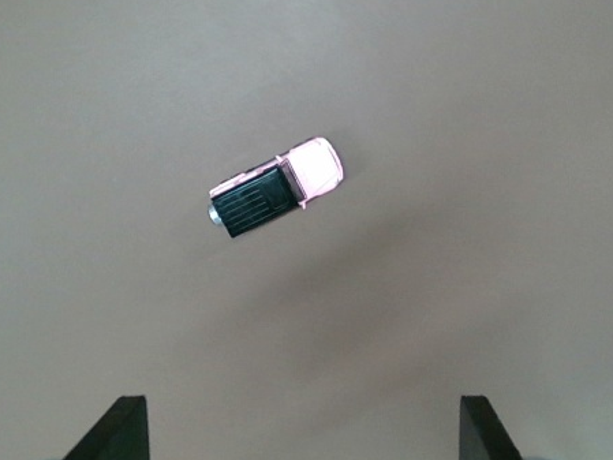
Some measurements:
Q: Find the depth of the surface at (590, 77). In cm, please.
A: Approx. 50 cm
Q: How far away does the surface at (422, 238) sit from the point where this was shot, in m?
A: Approx. 0.54 m
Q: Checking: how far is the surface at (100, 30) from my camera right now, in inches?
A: Approx. 19 in
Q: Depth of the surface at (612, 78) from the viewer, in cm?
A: Approx. 50 cm
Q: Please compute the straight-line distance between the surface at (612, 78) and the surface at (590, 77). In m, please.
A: Approx. 0.02 m
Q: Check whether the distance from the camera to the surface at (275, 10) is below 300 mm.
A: No
